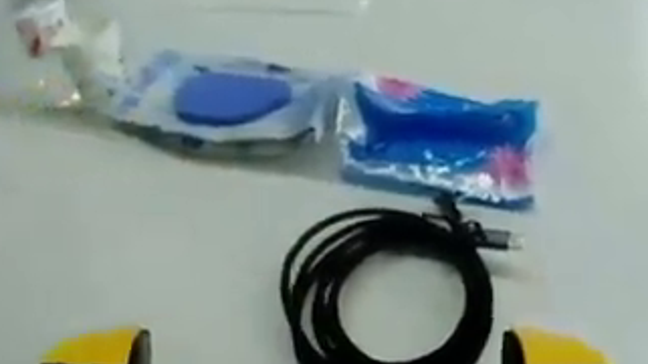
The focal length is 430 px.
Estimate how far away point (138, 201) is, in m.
0.284
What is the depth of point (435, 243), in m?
0.221
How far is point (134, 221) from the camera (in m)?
0.269
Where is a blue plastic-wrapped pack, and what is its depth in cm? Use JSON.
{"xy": [410, 136], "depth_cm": 28.9}
